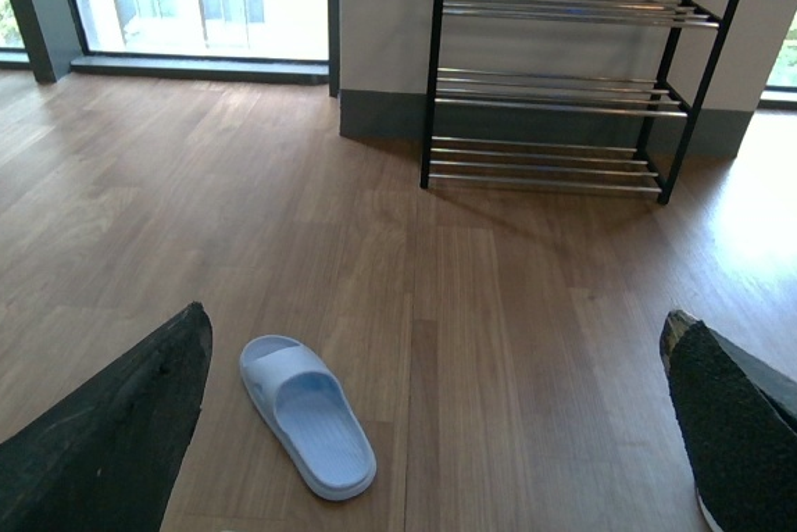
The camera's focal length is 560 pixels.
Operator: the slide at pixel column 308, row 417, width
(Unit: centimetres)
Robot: about 9.0 centimetres
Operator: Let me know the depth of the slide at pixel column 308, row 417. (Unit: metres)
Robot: about 0.638 metres
